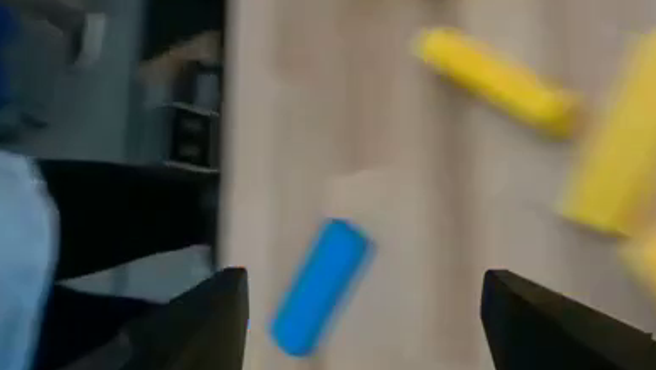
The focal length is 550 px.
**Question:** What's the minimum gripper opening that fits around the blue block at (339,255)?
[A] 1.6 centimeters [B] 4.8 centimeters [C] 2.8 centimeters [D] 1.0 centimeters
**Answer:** C

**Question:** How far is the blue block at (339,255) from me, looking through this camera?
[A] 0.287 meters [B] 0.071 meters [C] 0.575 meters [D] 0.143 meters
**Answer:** A

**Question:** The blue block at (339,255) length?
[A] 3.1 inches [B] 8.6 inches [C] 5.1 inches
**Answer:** A

